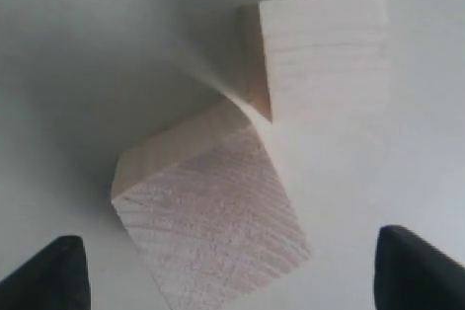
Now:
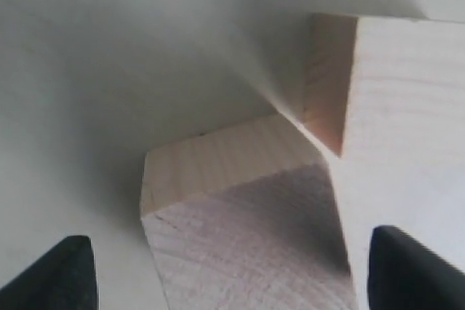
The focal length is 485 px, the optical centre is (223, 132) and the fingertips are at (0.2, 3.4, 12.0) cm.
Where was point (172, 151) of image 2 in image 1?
[140, 148]
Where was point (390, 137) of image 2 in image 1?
[310, 97]
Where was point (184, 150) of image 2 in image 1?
[147, 144]
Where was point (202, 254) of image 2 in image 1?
[169, 222]
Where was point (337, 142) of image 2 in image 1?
[268, 110]
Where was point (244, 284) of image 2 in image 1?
[209, 243]
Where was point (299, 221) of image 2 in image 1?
[243, 180]
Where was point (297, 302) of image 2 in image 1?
[257, 250]
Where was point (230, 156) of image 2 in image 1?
[182, 139]
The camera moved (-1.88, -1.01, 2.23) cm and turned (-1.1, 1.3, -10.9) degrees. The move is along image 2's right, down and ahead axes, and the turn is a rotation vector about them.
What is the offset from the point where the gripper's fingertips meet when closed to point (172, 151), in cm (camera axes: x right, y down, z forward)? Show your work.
Same point in image 1: (140, 148)
Lens distortion: small
With the camera's turn undone = (140, 148) rotated by (1.1, -1.3, 10.9) degrees = (128, 122)
Parallax in x = 128 − 172 = -44 px
Pixels from centre = 128 − 223 = -95 px
Depth = (focal length × move right − pixels from centre × move ahead) ÷ parallax = (485 × (-1.88) − (-95) × 2.23) ÷ (-44) = (-911.8 − (-211.85)) ÷ (-44) = -699.95 ÷ (-44) = 15.9 cm
Right of the camera = (x − centre x) × depth ÷ focal length = (172 − 223) × 15.9 ÷ 485 = -1.7 cm
Down from the camera = (y − centre y) × depth ÷ focal length = (151 − 132) × 15.9 ÷ 485 = 0.6 cm
From the fingertips = (right, down, depth) − fingertips = (-1.7, 0.6, 15.9) − (0.2, 3.4, 12.0) = (-1.9, -2.8, 3.9) cm
Between the fingers? no
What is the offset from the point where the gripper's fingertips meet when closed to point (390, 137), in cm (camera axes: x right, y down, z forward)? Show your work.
Same point in image 1: (310, 97)
Lens distortion: small
With the camera's turn undone = (310, 97) rotated by (1.1, -1.3, 10.9) degrees = (305, 104)
Parallax in x = 305 − 390 = -85 px
Pixels from centre = 305 − 223 = 82 px
Depth = (focal length × move right − pixels from centre × move ahead) ÷ parallax = (485 × (-1.88) − 82 × 2.23) ÷ (-85) = (-911.8 − 182.86) ÷ (-85) = -1094.66 ÷ (-85) = 12.9 cm
Right of the camera = (x − centre x) × depth ÷ focal length = (390 − 223) × 12.9 ÷ 485 = 4.4 cm
Down from the camera = (y − centre y) × depth ÷ focal length = (137 − 132) × 12.9 ÷ 485 = 0.1 cm
From the fingertips = (right, down, depth) − fingertips = (4.4, 0.1, 12.9) − (0.2, 3.4, 12.0) = (4.2, -3.3, 0.9) cm
Between the fingers? no
